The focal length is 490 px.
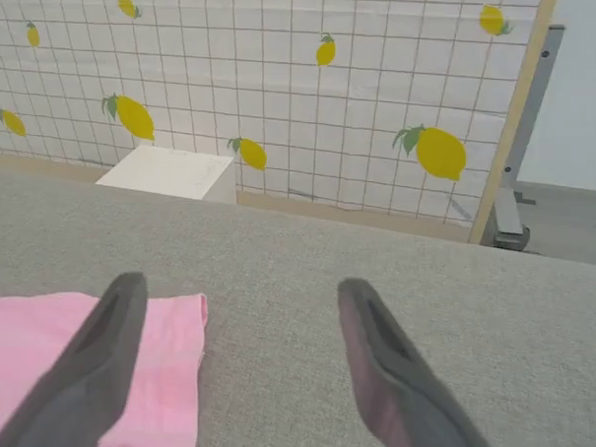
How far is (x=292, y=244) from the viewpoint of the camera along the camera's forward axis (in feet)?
1.247

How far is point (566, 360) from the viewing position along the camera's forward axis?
0.295 meters

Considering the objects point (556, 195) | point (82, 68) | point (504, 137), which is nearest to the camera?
point (504, 137)

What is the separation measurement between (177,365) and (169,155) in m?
0.780

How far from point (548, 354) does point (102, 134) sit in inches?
37.49

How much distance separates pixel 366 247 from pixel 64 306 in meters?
0.222

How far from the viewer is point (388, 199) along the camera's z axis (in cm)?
92.4

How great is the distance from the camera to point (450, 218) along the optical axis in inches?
35.91

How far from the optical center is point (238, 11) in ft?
2.638

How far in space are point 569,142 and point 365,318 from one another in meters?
1.005

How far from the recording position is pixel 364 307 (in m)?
0.099

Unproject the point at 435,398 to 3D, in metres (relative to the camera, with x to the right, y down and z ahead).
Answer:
(0.021, 0.027, 0.079)

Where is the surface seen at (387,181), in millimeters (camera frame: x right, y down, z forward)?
(157, -73, 905)

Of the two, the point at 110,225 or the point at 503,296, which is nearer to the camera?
the point at 503,296

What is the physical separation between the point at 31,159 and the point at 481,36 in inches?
38.79

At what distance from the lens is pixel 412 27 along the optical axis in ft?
2.484

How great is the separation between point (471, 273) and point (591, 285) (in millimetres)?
79

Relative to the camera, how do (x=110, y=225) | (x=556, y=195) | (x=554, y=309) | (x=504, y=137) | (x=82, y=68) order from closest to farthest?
(x=554, y=309), (x=110, y=225), (x=504, y=137), (x=82, y=68), (x=556, y=195)

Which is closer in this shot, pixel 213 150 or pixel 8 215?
pixel 8 215

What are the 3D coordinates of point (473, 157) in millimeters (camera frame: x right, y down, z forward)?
(279, -106, 840)

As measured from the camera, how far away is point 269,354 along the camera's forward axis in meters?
0.283

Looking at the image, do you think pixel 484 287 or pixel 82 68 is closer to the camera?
pixel 484 287

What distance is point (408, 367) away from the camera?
84 millimetres
